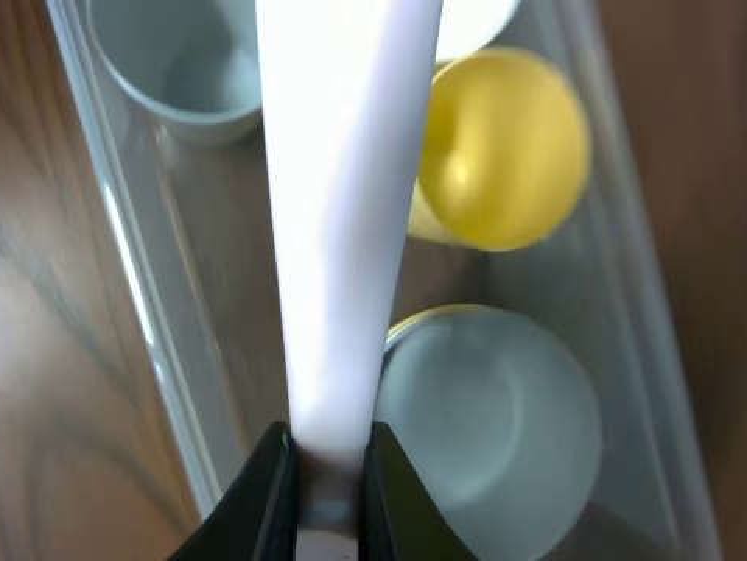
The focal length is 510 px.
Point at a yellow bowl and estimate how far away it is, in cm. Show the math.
Location: (506, 148)
Endpoints: (489, 250), (523, 52)
Size in the image = √((523 - 489)² + (250 - 52)²) = 201 px
Physical size ≈ 7.7 cm
Distance = focal length × physical size / size in the image = 510 × 7.7 / 201 = 19.5 cm
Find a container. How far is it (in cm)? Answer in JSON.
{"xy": [184, 194], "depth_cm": 25.9}
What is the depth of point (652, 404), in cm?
31.1
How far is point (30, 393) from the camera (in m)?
0.248
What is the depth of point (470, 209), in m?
0.200
